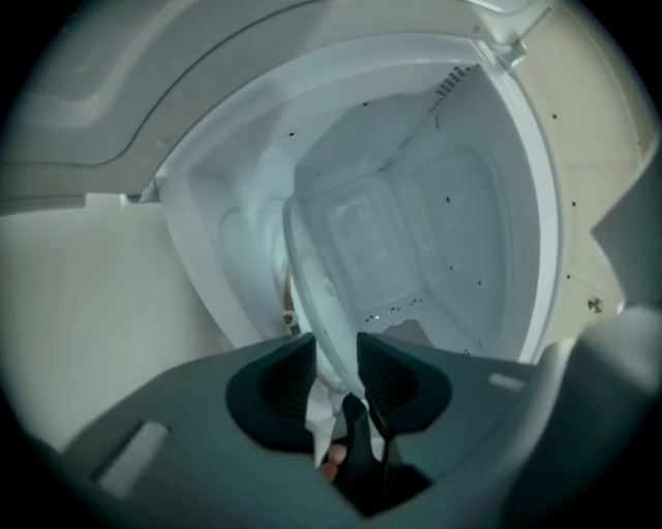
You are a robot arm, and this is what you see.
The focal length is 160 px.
Operator: How far is the surface at (403, 253) from where the picture was taken in m? No need to be exact.
Robot: about 0.27 m
Operator: What's the z-distance of the surface at (374, 385) from the camera in m? No need to be exact.
Robot: about 0.08 m
Operator: Tell me how far it is between the surface at (418, 285) and the surface at (291, 392). Give it in m. No need to be exact.
Robot: about 0.28 m
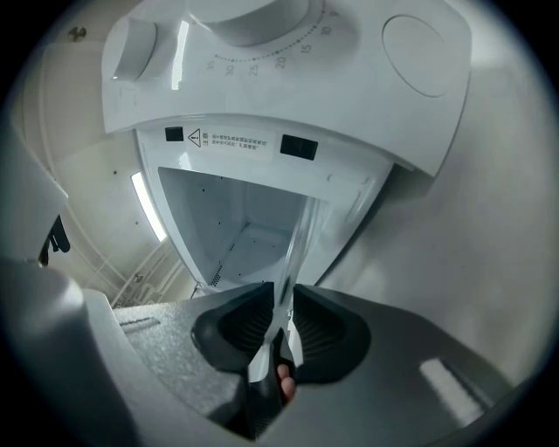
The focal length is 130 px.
Operator: How far is the warning label located at (230, 142) from where the picture was taken in m? No need to be exact.
Robot: about 0.07 m
Operator: What's the z-distance of the surface at (196, 165) from the camera in m? No need to be exact.
Robot: about 0.08 m
Operator: Tell me how far it is between the warning label located at (230, 142) and the surface at (223, 127). Give it in m. No need to be exact.
Robot: about 0.01 m
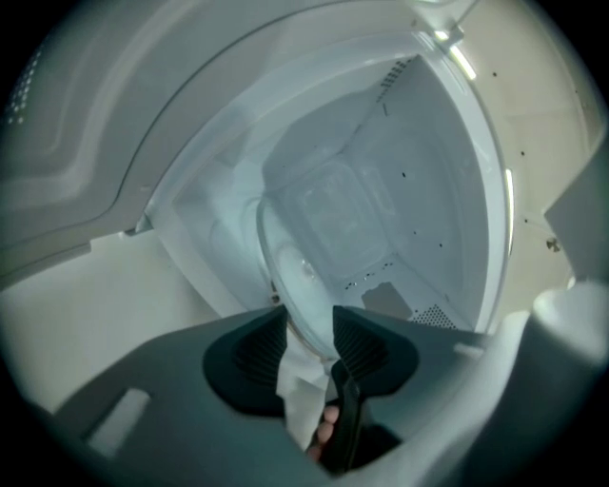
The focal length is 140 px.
Operator: How far is the surface at (367, 267) from where the picture was taken in m? No need to be exact.
Robot: about 0.29 m
Operator: What's the z-distance of the surface at (371, 324) from the camera in m? No need to be exact.
Robot: about 0.06 m
Operator: Tell me how far it is between the surface at (355, 269) and the surface at (361, 262). Give it in m. No need to be exact.
Robot: about 0.02 m
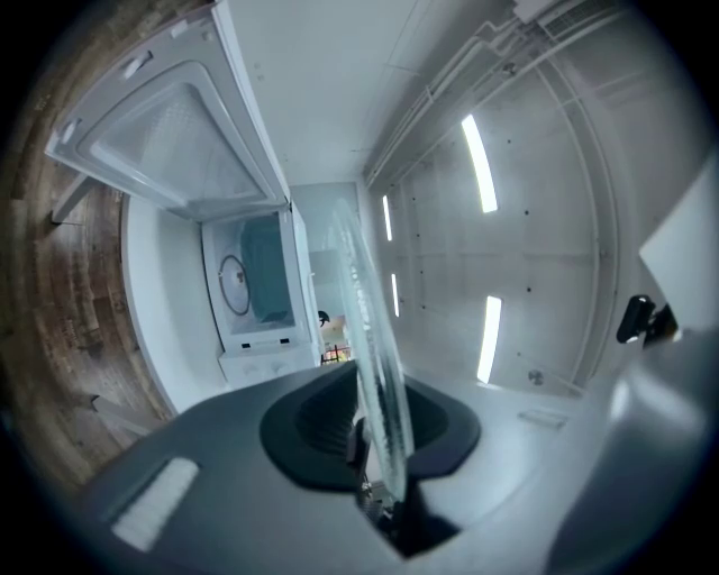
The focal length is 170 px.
Operator: How far is the surface at (206, 281) from where the picture was taken in m? No need to be exact.
Robot: about 0.28 m
Operator: What's the z-distance of the surface at (227, 328) from the camera in m? No need to be exact.
Robot: about 0.30 m
Operator: Tell me how far it is between the surface at (215, 358) and the surface at (224, 341). Give it in m. No need to be exact.
Robot: about 0.04 m
